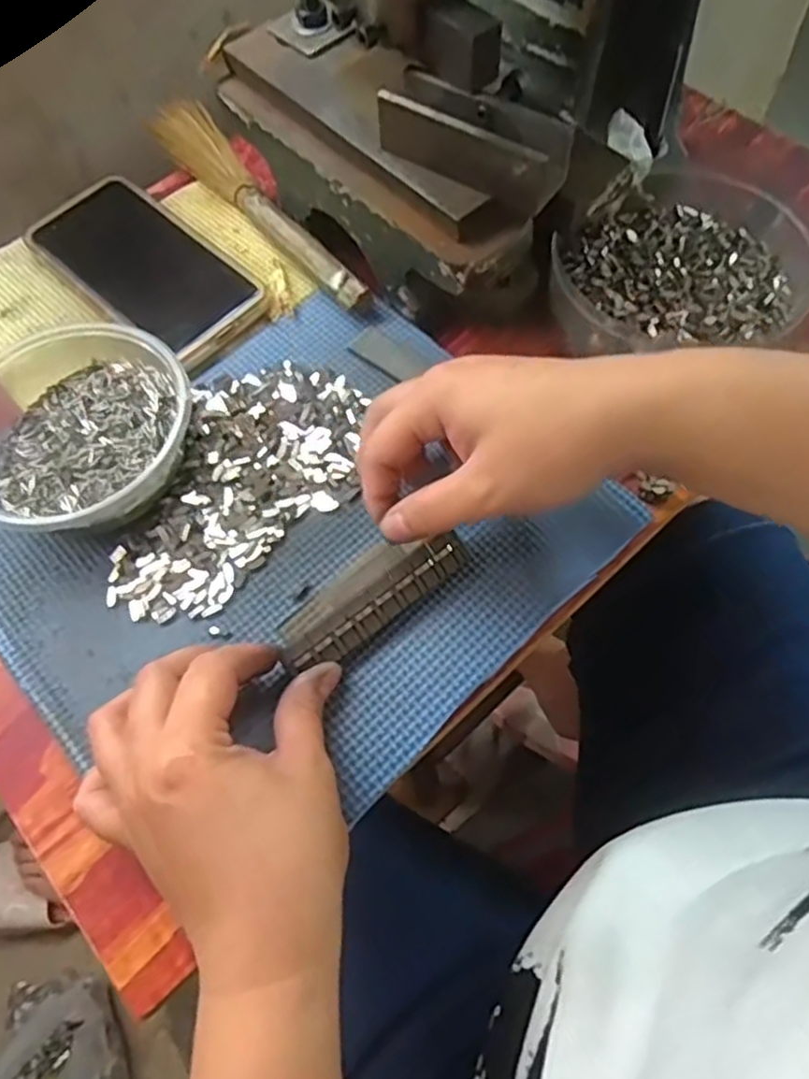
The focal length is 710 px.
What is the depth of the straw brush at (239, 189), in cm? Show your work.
Edges: (164, 107), (348, 310)
Real span across the view ≈ 17.1 cm
Span in pixels = √((348 − 164)² + (310 − 107)²) = 274 px
Distance = focal length × real span / span in pixels = 710 × 17.1 / 274 = 44.3 cm
